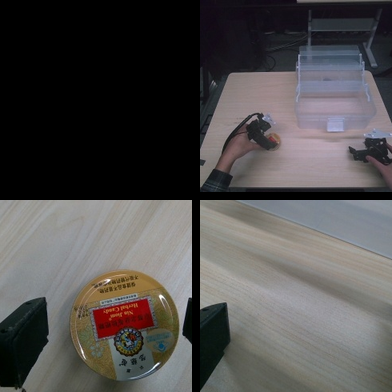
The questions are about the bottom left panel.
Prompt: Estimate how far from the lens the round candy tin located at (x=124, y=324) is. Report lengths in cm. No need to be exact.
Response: 11 cm

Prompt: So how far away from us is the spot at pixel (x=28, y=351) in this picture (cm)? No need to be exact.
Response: 7 cm

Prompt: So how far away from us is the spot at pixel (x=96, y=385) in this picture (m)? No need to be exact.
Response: 0.13 m

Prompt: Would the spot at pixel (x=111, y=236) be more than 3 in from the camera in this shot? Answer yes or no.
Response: yes

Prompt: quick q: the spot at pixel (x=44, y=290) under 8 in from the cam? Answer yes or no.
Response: yes

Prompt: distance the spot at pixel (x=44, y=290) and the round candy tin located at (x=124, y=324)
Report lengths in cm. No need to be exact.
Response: 7 cm

